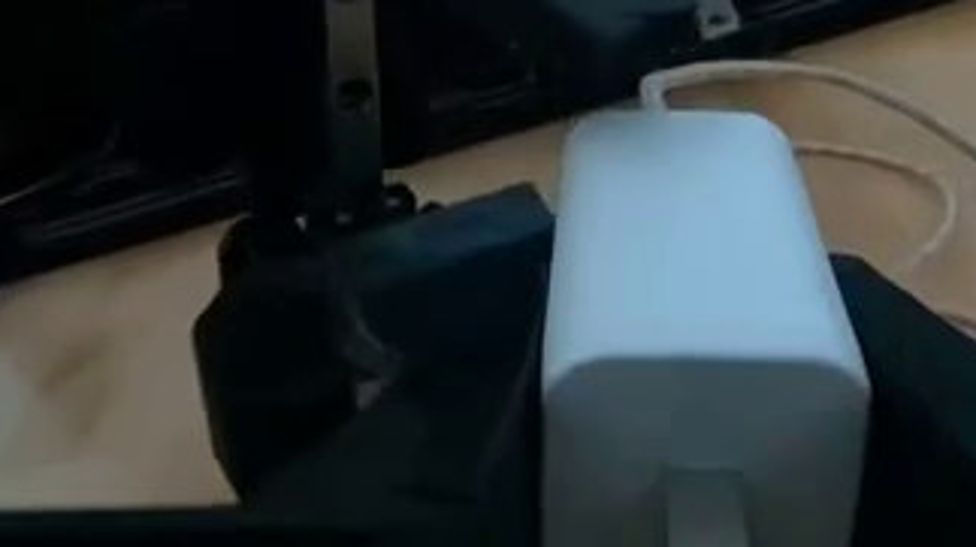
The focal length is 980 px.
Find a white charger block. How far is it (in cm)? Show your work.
Position in the image: (705, 379)
Endpoints: (542, 389), (868, 389)
Apparent size = 868 - 542 = 326 px
Real size ≈ 2.3 cm
Depth = focal length × real size / apparent size = 980 × 2.3 / 326 = 6.9 cm
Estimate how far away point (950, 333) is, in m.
0.085
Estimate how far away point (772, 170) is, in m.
0.089
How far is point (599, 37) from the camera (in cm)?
9.7
